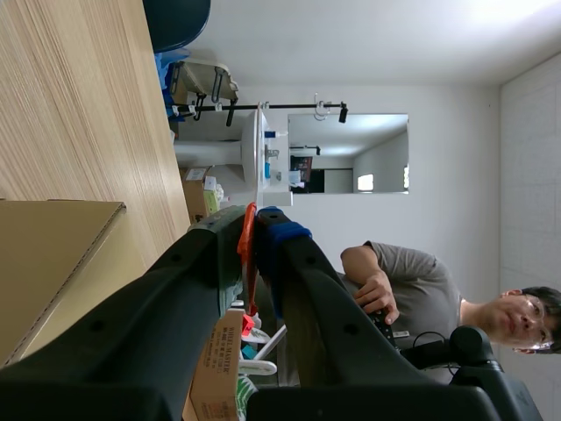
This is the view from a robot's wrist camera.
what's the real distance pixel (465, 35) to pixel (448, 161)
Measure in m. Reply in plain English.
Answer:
Taking depth into account, pixel (465, 35) and pixel (448, 161) are 0.91 m apart.
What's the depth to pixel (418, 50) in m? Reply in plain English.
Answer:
From the viewpoint of this photo, pixel (418, 50) is 1.88 m away.
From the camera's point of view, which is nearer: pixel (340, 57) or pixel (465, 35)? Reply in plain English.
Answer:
When pixel (340, 57) and pixel (465, 35) are compared by distance to the camera, the closer is pixel (465, 35).
